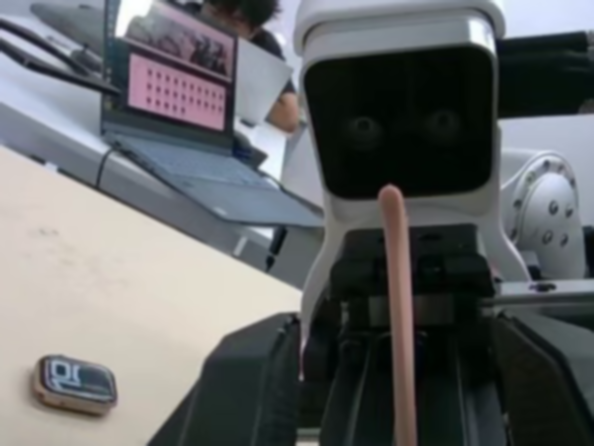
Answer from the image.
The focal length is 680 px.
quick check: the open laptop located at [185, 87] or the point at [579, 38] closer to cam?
the point at [579, 38]
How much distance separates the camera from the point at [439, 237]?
169 mm
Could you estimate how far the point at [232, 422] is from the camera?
68 mm
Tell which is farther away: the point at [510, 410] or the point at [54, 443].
the point at [54, 443]
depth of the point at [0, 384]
331 mm
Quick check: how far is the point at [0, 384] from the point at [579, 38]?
297 mm
